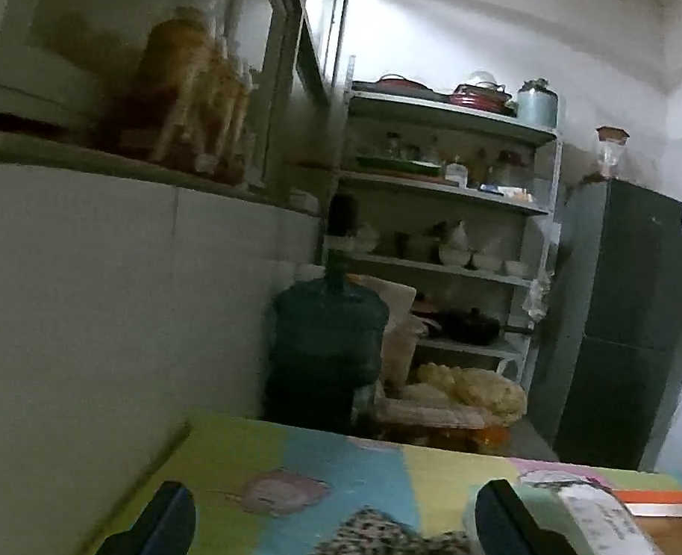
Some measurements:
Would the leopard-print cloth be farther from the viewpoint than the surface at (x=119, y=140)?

no

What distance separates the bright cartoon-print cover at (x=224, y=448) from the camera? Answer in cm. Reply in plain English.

Relative to the camera, the bright cartoon-print cover at (x=224, y=448) sits at a depth of 43.6 cm.

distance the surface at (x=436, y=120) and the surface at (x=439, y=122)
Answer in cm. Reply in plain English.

Measured in 3D, the distance from the surface at (x=436, y=120) to the surface at (x=439, y=122) is 4.8 cm.

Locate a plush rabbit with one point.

There isn't a plush rabbit in this view.

